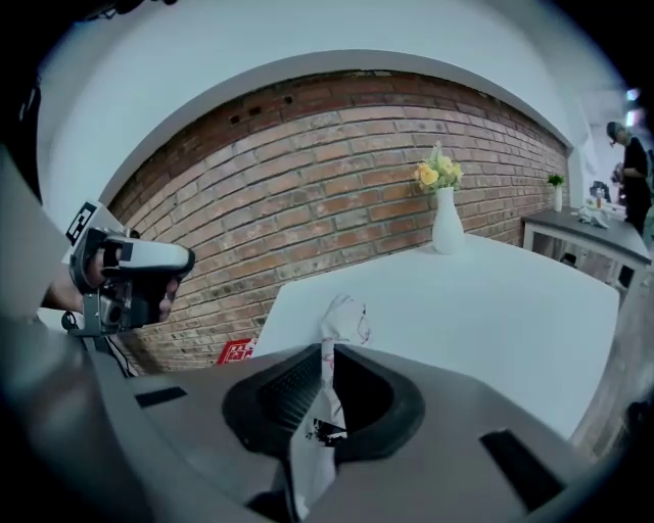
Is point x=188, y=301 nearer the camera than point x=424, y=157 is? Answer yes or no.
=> no
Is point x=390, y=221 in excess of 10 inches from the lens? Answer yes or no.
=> yes
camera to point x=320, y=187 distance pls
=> ~18.0 inches
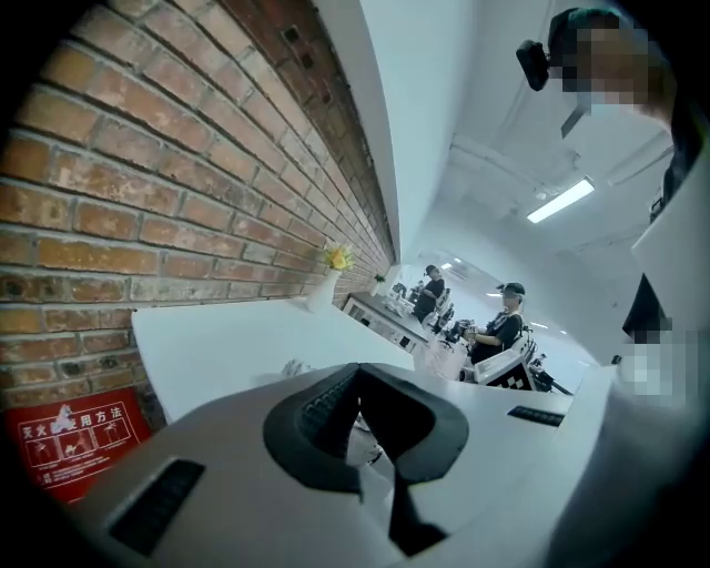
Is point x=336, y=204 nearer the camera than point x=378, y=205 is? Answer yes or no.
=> yes
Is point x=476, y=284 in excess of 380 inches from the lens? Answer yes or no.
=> no
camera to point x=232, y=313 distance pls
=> ~14.7 inches
